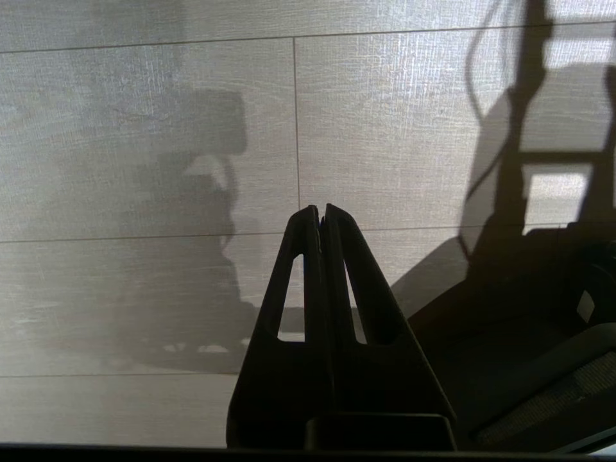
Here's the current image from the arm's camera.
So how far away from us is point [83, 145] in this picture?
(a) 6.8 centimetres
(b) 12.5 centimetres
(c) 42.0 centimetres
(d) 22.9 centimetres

(c)

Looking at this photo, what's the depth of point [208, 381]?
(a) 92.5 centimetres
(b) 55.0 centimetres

(b)

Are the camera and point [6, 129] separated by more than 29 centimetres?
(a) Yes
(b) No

(a)

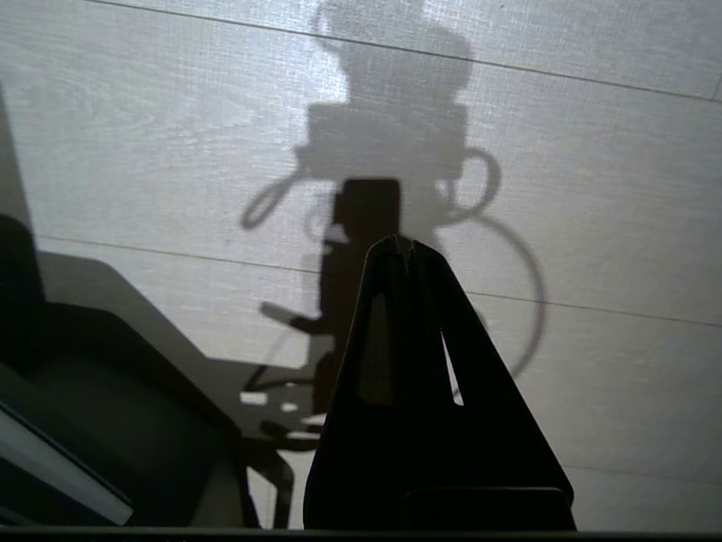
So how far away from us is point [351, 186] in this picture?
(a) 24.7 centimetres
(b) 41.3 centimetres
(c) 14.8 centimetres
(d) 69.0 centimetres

(b)

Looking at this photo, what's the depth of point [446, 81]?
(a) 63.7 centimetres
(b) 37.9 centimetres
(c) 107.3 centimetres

(b)

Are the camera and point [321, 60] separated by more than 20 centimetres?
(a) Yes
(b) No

(a)

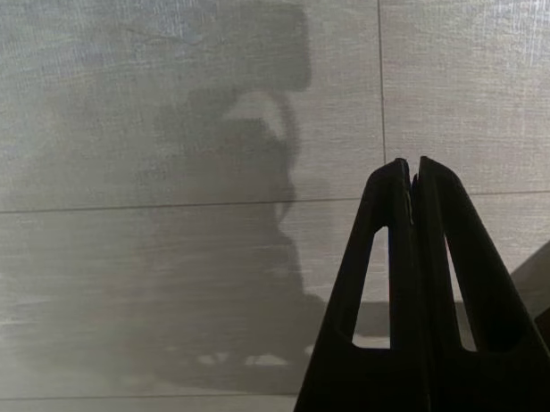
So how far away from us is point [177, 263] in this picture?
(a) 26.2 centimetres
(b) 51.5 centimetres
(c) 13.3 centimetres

(b)

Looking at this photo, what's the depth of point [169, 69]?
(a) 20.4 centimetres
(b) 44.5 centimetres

(b)

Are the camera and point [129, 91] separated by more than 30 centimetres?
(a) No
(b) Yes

(b)

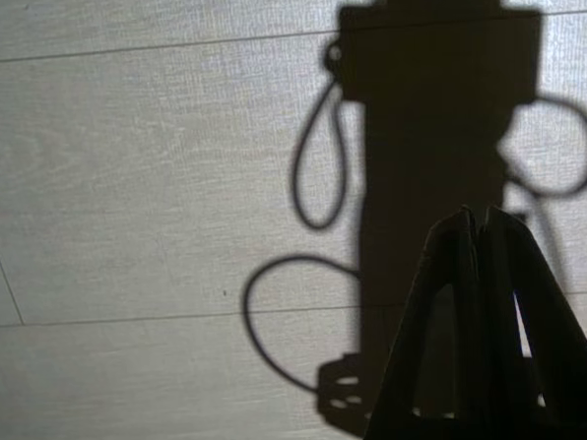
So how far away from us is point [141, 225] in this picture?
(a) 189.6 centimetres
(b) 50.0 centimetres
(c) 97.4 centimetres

(b)

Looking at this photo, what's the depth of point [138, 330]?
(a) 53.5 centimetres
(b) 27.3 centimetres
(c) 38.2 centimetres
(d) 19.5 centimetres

(a)

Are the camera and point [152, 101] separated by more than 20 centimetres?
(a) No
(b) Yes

(b)

